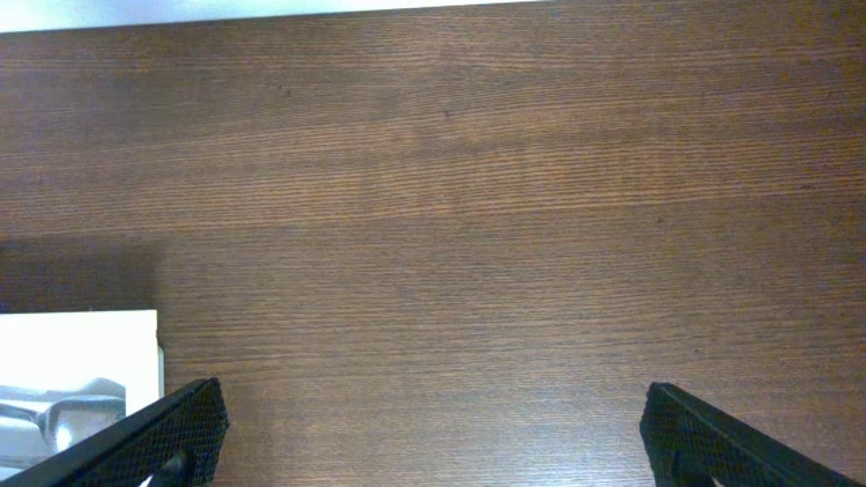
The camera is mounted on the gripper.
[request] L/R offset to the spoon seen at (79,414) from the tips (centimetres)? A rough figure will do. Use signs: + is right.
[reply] -23
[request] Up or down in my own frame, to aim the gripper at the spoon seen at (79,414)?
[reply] down
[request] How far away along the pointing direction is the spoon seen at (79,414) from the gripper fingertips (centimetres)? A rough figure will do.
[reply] 14
